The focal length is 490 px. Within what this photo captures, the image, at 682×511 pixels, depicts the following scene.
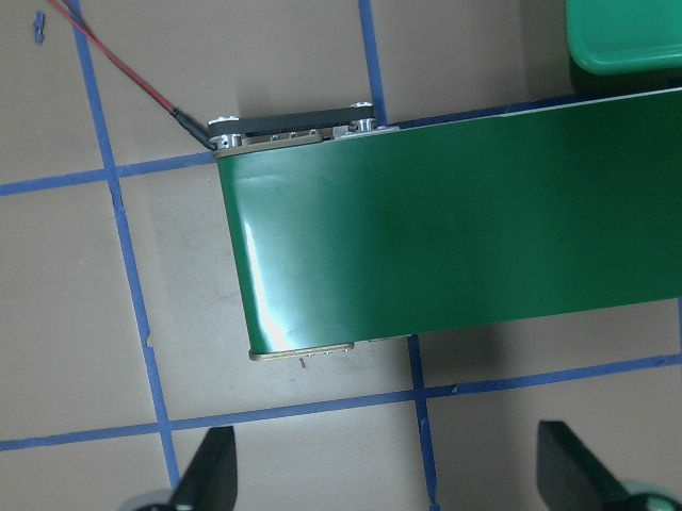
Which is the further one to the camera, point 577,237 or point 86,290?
point 86,290

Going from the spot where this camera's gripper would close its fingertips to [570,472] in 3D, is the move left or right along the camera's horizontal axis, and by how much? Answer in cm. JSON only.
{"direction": "right", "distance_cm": 4.4}

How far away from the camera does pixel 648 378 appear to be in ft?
1.458

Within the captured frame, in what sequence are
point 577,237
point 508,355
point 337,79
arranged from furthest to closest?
point 508,355
point 337,79
point 577,237

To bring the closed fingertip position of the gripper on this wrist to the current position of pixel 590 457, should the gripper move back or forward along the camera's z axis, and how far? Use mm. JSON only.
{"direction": "back", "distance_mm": 39}

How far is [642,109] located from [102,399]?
509mm

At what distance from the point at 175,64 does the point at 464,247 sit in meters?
0.282

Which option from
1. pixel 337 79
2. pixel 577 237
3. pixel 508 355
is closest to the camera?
pixel 577 237

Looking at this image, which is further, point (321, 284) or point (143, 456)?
point (143, 456)

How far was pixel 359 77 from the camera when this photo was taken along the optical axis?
0.413 meters

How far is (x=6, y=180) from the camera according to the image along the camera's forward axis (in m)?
0.433

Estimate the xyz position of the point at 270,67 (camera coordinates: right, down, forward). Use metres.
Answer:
(-0.062, -0.159, 0.414)

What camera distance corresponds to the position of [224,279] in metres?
0.441

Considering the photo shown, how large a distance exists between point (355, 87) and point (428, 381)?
0.876 feet

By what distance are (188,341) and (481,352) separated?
266 millimetres

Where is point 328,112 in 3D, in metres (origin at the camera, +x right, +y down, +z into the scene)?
(-0.011, -0.110, 0.372)

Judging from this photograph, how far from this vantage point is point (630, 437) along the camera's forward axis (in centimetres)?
45.3

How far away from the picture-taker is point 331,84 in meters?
0.414

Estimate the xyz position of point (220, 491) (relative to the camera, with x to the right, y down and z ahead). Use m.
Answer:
(-0.032, 0.061, 0.128)

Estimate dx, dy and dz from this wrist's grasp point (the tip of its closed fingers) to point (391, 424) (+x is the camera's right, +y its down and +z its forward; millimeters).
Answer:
(32, 97, 296)

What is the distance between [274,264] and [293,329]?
0.167 feet

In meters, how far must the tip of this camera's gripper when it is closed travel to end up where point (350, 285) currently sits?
0.208

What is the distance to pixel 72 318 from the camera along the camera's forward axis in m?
0.450

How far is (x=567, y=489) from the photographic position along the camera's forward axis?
0.125m

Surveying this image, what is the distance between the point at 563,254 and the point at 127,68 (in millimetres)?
381

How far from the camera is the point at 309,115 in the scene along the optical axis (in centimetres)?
36.9

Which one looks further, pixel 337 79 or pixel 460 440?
pixel 460 440
